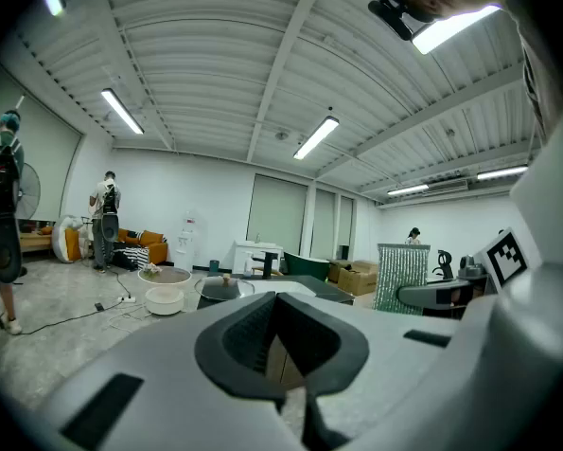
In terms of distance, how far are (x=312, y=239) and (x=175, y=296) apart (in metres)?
3.50

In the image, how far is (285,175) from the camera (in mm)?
3835

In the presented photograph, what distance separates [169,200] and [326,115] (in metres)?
3.65

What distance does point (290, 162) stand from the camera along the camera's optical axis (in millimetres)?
3455

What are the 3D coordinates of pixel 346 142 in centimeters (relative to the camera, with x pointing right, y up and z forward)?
(125.5, 157.1, 236.4)

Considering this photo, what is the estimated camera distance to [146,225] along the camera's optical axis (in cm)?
257.5

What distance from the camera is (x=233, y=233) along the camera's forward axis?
3289mm

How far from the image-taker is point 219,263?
3138 mm

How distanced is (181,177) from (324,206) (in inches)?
158.01

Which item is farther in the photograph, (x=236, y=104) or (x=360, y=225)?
(x=360, y=225)

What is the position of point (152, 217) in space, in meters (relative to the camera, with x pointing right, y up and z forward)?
(-3.030, 0.183, 2.643)

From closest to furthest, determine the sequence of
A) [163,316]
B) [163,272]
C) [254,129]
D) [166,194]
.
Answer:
[163,316], [163,272], [254,129], [166,194]

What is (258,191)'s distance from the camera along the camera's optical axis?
3614 mm

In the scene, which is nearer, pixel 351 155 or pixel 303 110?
pixel 303 110

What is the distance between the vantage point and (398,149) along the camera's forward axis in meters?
2.13

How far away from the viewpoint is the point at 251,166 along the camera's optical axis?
3506 millimetres

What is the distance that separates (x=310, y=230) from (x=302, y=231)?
240 millimetres

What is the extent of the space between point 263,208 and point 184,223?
1.90m

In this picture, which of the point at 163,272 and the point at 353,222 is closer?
the point at 163,272

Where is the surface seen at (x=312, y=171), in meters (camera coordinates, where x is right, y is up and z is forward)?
(0.881, 1.524, 3.801)

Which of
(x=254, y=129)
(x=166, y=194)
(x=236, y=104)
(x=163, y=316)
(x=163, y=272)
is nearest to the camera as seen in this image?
(x=163, y=316)

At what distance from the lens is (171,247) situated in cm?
278.3

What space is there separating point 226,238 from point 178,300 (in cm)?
202.7
